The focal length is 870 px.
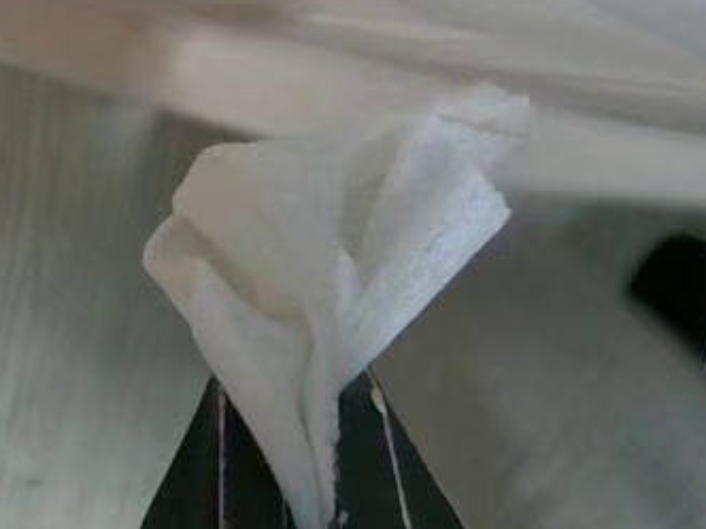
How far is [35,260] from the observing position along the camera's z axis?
0.544 m

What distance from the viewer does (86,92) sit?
1.694 feet

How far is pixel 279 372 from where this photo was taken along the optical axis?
3.27 inches

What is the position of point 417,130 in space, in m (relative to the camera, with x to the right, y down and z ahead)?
(0.007, -0.015, 0.101)

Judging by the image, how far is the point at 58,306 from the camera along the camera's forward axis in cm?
55.5

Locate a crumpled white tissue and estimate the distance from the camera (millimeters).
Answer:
(334,256), 92 millimeters

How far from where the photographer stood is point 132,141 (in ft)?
1.745

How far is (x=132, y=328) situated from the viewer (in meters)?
0.570

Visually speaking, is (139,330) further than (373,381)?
Yes

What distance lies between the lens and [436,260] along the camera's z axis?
0.308ft

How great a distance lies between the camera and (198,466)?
77mm

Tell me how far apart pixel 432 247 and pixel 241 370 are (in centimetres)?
2.5

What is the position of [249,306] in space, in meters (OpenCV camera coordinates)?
(-0.011, 0.004, 0.091)

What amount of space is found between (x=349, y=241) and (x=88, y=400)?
1.717 feet

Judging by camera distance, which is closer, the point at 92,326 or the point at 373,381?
the point at 373,381

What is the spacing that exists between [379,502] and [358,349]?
1.6cm

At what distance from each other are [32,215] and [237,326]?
49.1 centimetres
